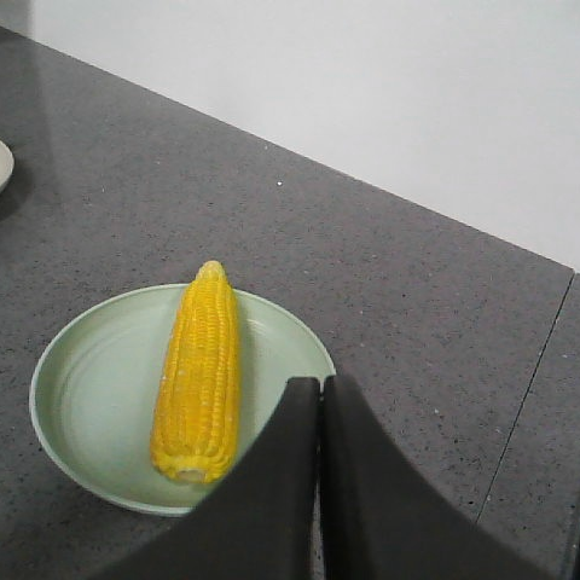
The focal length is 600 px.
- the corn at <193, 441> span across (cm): 5
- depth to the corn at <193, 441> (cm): 34
